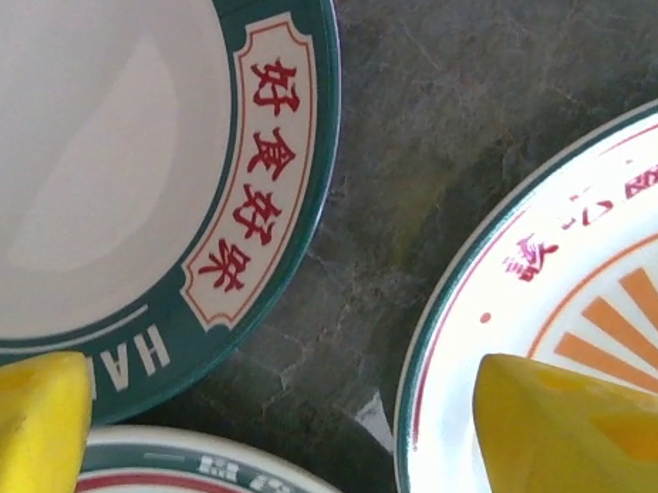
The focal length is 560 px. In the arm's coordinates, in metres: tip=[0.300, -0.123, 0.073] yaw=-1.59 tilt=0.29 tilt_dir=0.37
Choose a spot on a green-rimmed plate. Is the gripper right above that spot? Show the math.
Green-rimmed plate: pixel (141, 470)
Spot straight below the gripper: (308, 261)
Offset right in the picture ~ -0.046 m
Offset up in the picture ~ -0.059 m
Picture right, in the arm's axes = (cos(yaw), sin(yaw)) = (cos(-1.59), sin(-1.59)) = (-0.019, -1.000)
Picture up, in the arm's axes = (-sin(yaw), cos(yaw)) = (1.000, -0.019)
Move = offset right * picture right + offset up * picture up = -0.046 * (-0.019, -1.000) + (-0.059) * (1.000, -0.019) = (-0.058, 0.047) m
New position = tip + move = (0.300, -0.123) + (-0.058, 0.047) = (0.242, -0.076) m
Length of the move = sqrt((-0.058)**2 + 0.047**2) = 0.075 m
Lined up (within 0.02 m)? 0.075 >= 0.02, so no
